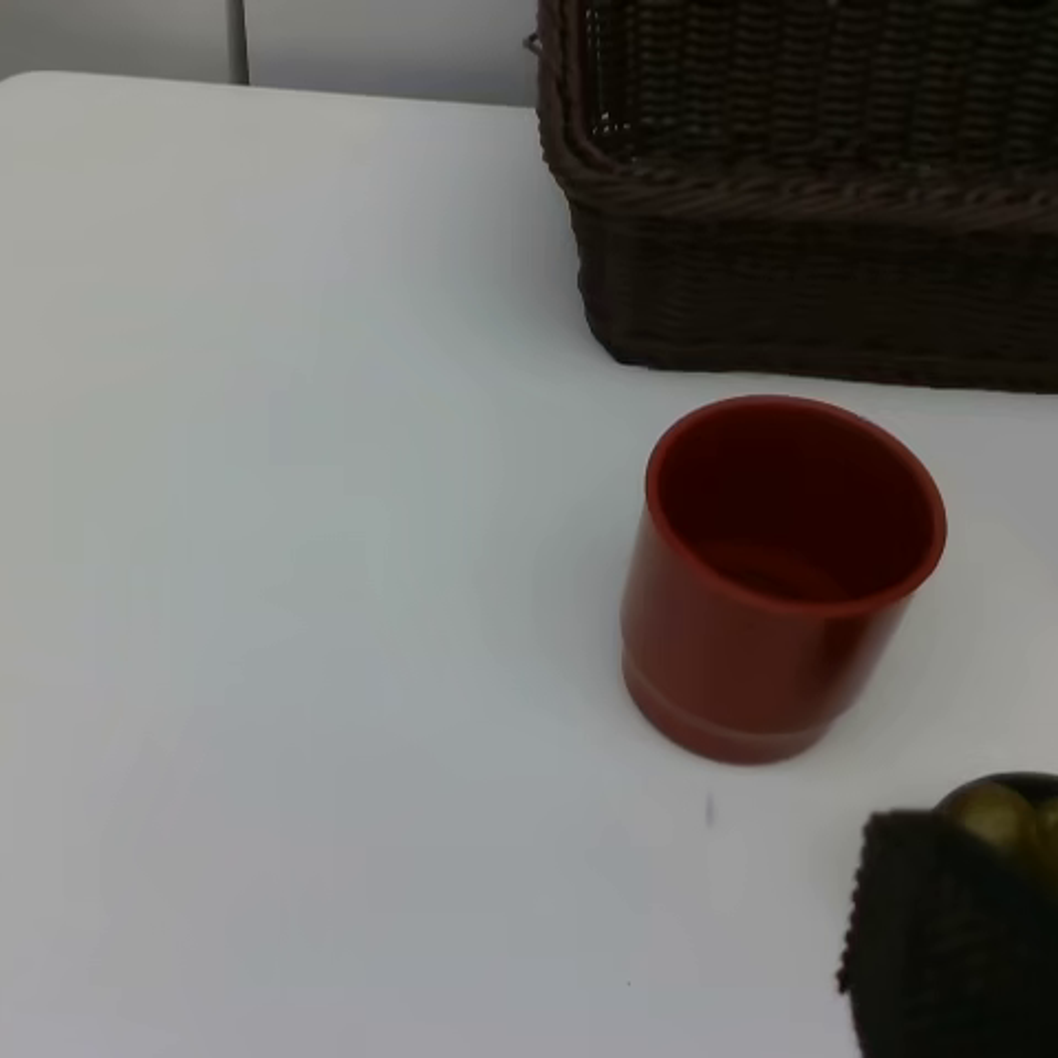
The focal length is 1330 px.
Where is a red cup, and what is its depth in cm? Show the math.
Location: (790, 541)
Edges: (659, 728), (852, 415)
Apparent span = √((852 - 659)² + (728 - 415)²) = 368 px
True span ≈ 10.9 cm
Depth = focal length · true span / apparent span = 1330 · 10.9 / 368 = 39.4 cm
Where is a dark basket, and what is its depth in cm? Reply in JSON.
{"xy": [814, 186], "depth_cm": 43.5}
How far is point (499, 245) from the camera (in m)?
0.566
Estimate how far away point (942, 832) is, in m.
0.113
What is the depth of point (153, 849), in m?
0.386
